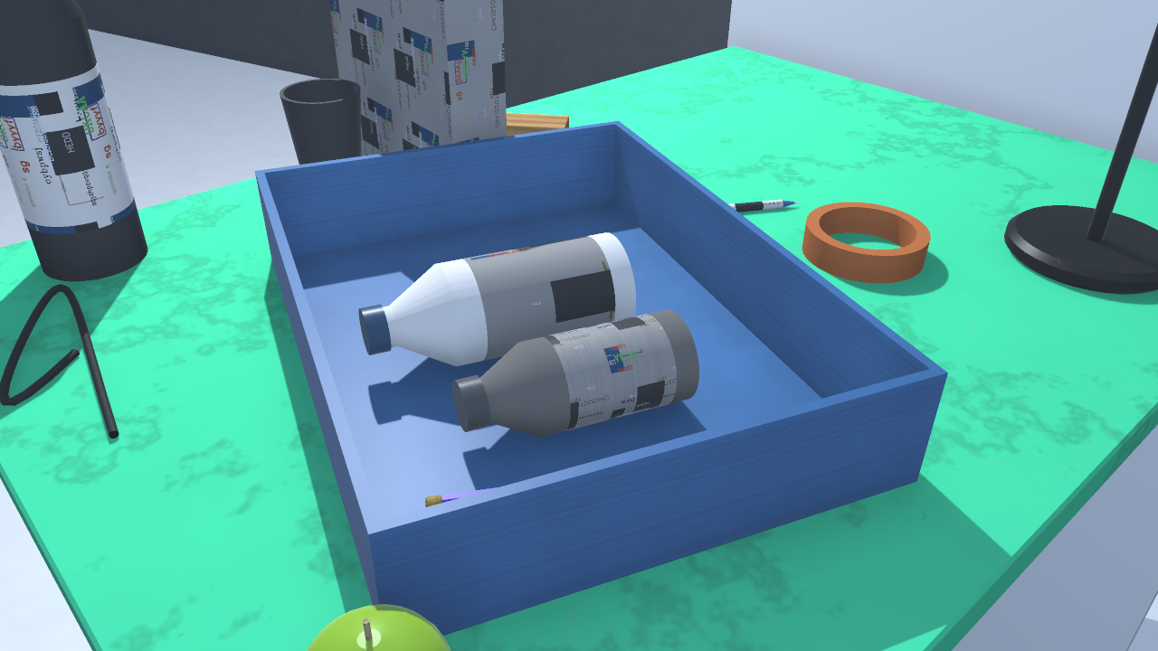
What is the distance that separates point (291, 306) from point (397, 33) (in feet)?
0.934

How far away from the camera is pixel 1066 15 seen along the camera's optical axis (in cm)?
92.3

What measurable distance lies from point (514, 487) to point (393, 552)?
5.7 centimetres

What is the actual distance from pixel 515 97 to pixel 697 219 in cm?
283.4

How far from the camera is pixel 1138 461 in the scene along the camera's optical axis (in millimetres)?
1031

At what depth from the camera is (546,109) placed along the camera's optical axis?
1.019m

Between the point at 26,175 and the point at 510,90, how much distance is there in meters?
2.844

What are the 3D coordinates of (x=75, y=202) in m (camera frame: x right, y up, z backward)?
(-0.363, 0.088, -0.653)

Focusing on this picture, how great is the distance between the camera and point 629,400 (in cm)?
52.1

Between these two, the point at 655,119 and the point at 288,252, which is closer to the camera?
the point at 288,252

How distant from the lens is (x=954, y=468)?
0.518 meters

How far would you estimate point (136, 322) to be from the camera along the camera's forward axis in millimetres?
637

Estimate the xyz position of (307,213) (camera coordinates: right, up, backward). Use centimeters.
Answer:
(-21.1, 8.7, -70.2)

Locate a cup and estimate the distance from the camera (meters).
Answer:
[324,120], 0.746 meters

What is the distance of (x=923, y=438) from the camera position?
1.606 feet

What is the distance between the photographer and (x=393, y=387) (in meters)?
0.571

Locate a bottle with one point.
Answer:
(505,300)

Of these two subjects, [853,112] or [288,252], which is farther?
[853,112]

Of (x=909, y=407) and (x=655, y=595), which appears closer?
(x=655, y=595)
